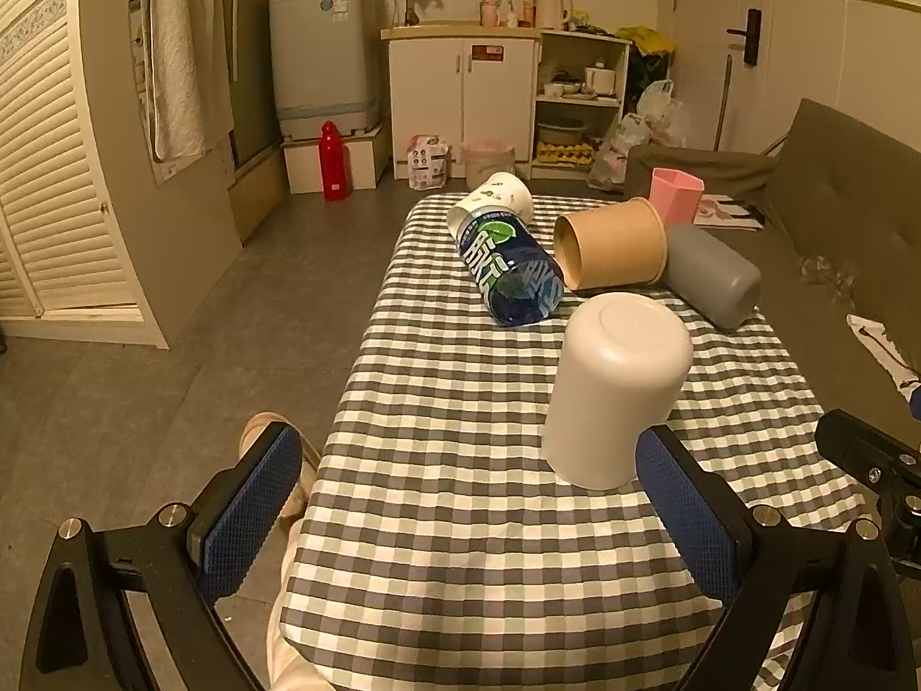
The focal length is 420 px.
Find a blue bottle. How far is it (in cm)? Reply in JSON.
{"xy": [507, 270], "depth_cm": 31.5}
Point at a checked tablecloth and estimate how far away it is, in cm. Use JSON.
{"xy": [470, 497], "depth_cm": 22.5}
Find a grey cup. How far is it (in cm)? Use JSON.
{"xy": [711, 273], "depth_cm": 33.4}
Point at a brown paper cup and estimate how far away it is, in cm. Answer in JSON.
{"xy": [612, 253], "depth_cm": 35.7}
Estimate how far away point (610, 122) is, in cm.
205.8
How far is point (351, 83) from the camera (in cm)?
168.3
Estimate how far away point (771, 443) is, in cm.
23.8
